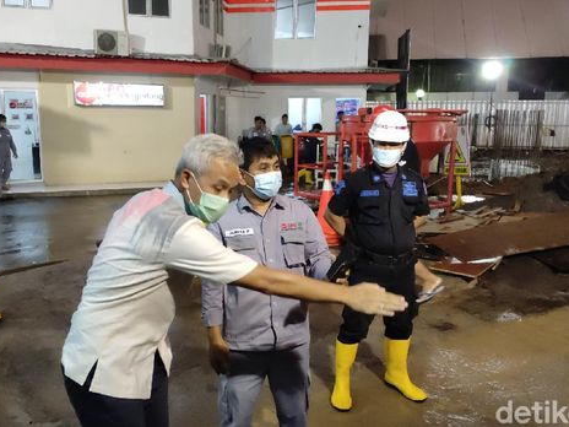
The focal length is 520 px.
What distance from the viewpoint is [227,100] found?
16.7m

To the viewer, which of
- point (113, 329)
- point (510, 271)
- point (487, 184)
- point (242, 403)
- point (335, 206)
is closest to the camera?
point (113, 329)

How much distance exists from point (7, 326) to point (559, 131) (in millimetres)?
24389

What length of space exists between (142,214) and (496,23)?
23.9 metres

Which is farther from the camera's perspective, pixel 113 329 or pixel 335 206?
pixel 335 206

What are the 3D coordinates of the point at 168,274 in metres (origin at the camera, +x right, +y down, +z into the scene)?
(-0.39, 0.20, 1.72)

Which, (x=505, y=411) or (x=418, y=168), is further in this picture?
(x=418, y=168)

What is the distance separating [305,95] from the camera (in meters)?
18.1

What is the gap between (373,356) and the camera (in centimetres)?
429

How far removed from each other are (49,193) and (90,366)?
1161 cm

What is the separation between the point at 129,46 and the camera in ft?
43.2

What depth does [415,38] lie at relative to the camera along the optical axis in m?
22.1

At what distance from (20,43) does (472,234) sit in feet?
38.1

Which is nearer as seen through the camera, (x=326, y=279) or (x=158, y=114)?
(x=326, y=279)

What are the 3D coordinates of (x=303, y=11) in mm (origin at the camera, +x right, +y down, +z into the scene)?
(654, -7090, 18313)

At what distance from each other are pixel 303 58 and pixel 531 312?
47.7ft

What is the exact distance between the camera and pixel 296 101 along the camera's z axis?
1829 cm

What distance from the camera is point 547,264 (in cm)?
643

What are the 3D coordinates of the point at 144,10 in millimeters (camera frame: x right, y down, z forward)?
(-3777, -5460, 13711)

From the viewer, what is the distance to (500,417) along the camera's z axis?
3.44 metres

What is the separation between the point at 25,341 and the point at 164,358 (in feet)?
10.3

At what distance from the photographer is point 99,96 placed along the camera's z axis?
1311 centimetres

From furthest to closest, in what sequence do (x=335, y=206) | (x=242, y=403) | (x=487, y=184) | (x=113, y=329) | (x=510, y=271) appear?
(x=487, y=184)
(x=510, y=271)
(x=335, y=206)
(x=242, y=403)
(x=113, y=329)
